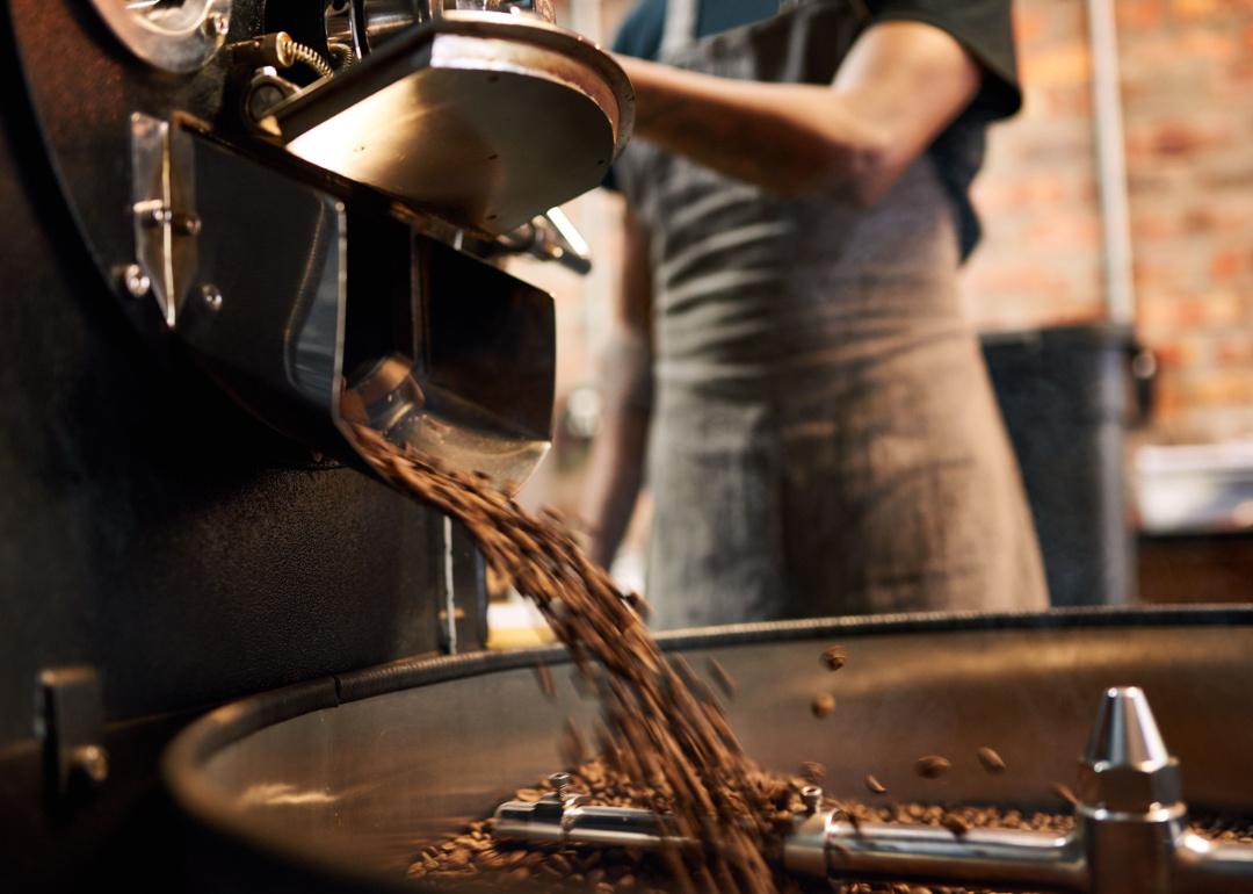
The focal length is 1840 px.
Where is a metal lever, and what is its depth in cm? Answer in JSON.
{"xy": [550, 240], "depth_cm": 133.7}
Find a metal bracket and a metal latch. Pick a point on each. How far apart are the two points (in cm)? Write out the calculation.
Metal bracket: at (163, 209), depth ≈ 97.1 cm
Metal latch: at (71, 733), depth ≈ 92.2 cm
Offset across the image ≈ 27.1 cm
Depth offset = 97.1 - 92.2 = 4.9 cm
Straight-line distance = √(offset across the image² + depth offset²) = √(27.1² + 4.9²) = 27.5 cm
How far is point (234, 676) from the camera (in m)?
1.036
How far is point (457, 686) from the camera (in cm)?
117.7
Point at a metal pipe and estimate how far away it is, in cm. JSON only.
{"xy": [585, 827], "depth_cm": 108.1}
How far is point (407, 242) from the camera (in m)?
1.110
